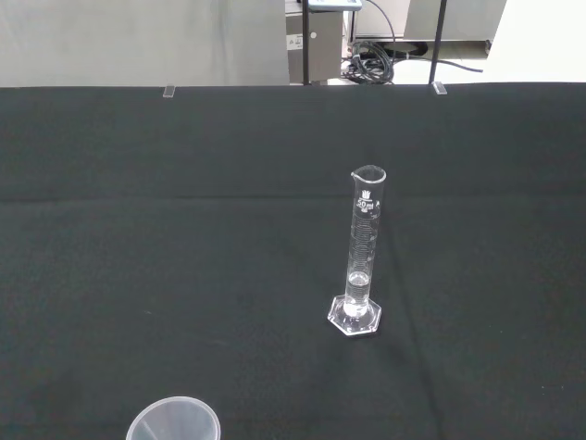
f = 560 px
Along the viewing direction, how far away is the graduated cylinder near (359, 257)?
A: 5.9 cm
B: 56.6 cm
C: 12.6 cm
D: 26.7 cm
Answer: B
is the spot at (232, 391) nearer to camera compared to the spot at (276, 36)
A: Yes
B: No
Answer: A
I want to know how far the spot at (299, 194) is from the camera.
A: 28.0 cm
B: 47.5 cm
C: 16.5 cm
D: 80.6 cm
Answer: D
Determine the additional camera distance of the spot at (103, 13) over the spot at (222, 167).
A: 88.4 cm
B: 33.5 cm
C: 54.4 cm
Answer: C
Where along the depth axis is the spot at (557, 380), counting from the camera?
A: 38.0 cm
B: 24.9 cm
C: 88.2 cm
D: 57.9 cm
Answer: D
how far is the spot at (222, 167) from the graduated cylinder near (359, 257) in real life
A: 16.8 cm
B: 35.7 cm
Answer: B
